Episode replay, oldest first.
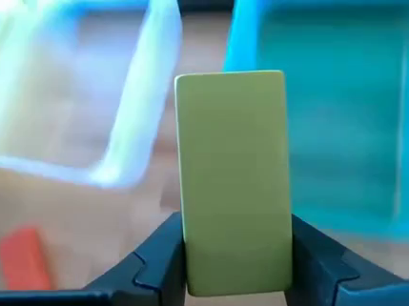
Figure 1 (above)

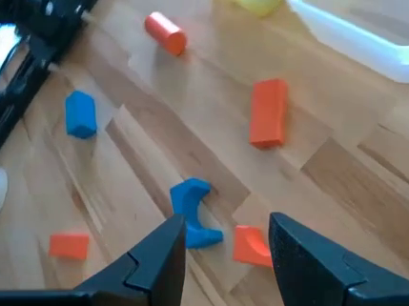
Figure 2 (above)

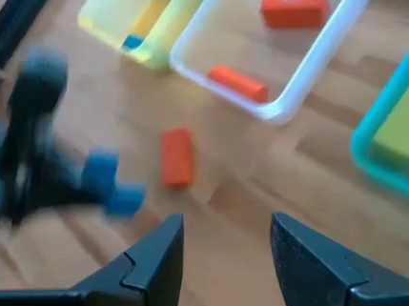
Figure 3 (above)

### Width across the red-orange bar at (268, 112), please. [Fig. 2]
0.033 m.

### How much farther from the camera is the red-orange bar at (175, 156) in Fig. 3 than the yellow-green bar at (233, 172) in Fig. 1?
0.253 m.

